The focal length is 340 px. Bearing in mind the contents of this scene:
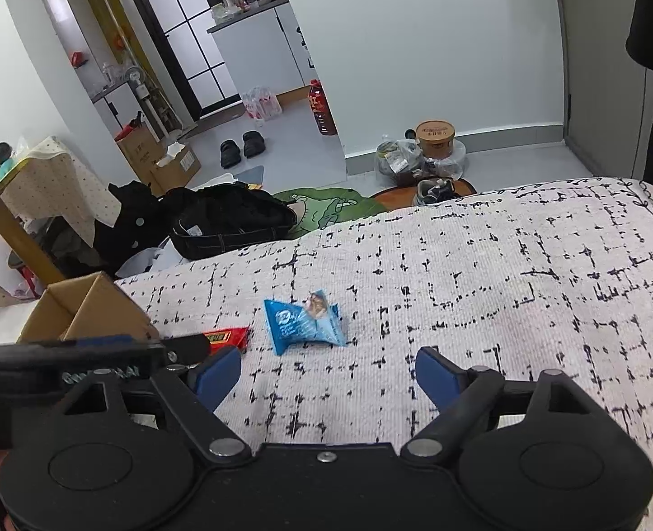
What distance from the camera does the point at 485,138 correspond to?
1.130 m

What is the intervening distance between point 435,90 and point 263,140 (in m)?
1.123

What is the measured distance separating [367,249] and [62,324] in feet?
1.265

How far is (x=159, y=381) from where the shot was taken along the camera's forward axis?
0.079 meters

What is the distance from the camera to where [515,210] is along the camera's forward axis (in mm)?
262

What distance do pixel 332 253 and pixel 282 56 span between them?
226.3 centimetres

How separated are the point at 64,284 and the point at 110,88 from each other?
8.876 ft

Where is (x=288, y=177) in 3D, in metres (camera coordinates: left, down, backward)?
(0.172, -0.396, -1.470)

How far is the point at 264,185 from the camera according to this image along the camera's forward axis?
148.9cm

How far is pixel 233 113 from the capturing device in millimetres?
2620

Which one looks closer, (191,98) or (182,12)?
(182,12)

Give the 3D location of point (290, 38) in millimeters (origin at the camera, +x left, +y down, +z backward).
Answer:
(244, -1551, -1915)

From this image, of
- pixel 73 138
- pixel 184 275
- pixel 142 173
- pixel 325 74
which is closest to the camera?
pixel 184 275

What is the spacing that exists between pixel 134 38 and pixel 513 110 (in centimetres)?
311.6

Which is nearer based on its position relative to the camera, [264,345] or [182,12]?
[264,345]

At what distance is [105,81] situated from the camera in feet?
6.932

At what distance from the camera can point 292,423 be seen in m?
0.216

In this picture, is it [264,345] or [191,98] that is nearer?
[264,345]

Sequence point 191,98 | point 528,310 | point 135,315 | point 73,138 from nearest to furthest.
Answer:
1. point 528,310
2. point 135,315
3. point 73,138
4. point 191,98

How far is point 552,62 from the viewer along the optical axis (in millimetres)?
856

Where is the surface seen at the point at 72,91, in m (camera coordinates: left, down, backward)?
(1.260, -0.867, -1.140)

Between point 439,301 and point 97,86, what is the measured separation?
123.07 inches

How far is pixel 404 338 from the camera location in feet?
0.750
